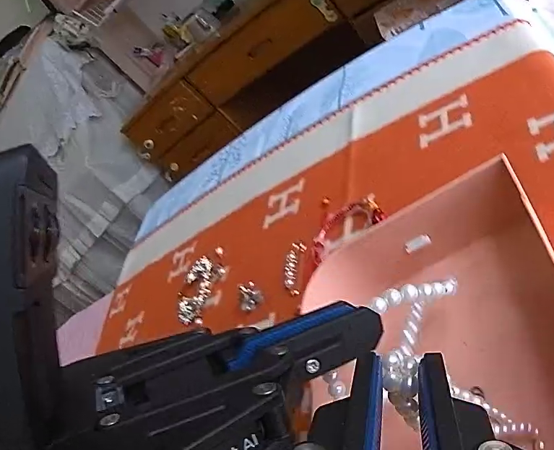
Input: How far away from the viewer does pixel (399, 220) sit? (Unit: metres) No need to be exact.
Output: 0.24
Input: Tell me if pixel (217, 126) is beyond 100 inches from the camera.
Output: no
